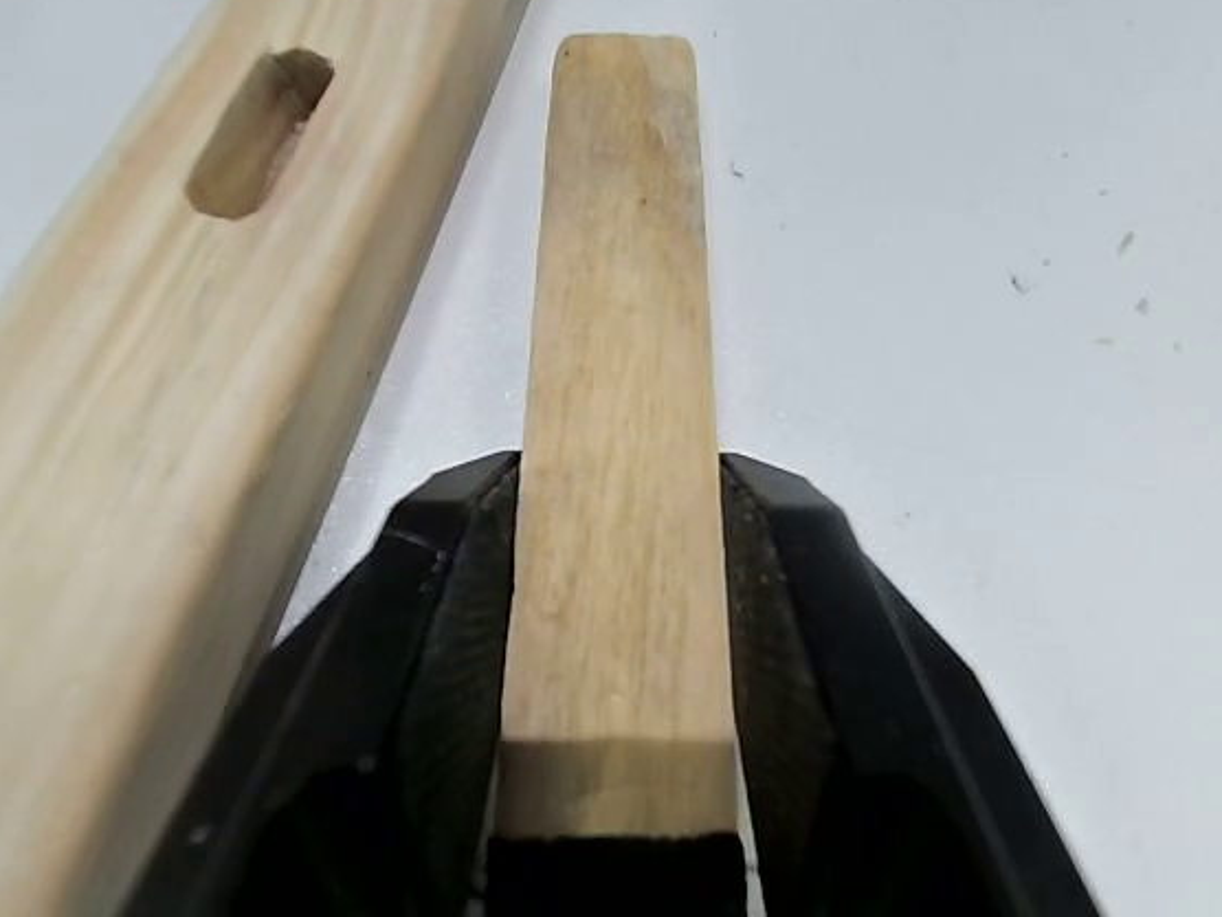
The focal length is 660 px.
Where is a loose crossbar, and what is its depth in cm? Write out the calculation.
Location: (612, 414)
Edges: (524, 436), (715, 436)
Size in the image = 715 - 524 = 191 px
Actual size ≈ 2.6 cm
Depth = focal length · actual size / size in the image = 660 · 2.6 / 191 = 9.0 cm
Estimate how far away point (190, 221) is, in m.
0.095
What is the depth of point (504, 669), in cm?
7.5
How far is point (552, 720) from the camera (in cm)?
7.2
